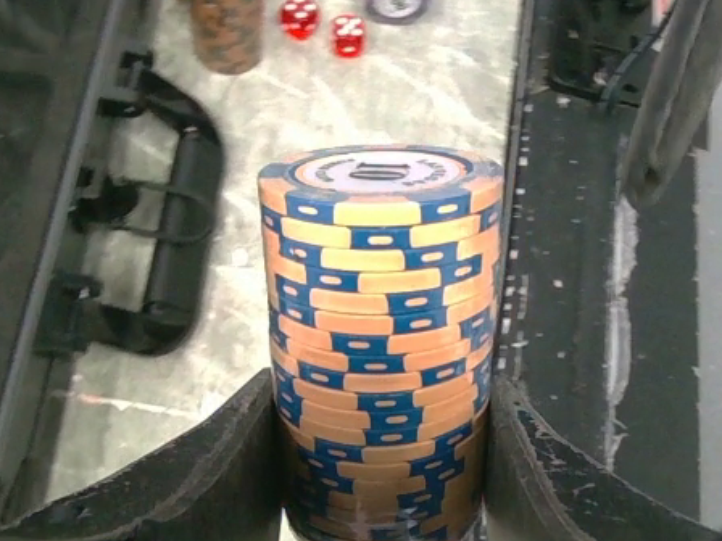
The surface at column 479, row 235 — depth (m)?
The depth is 0.105 m.
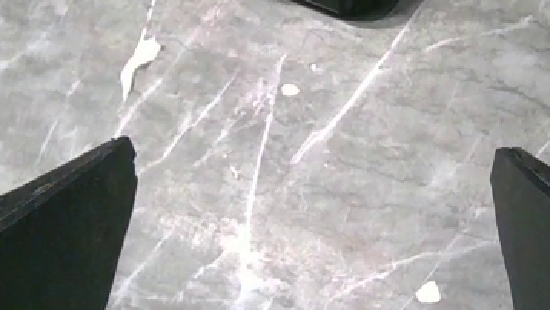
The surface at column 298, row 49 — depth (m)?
The depth is 0.301 m.
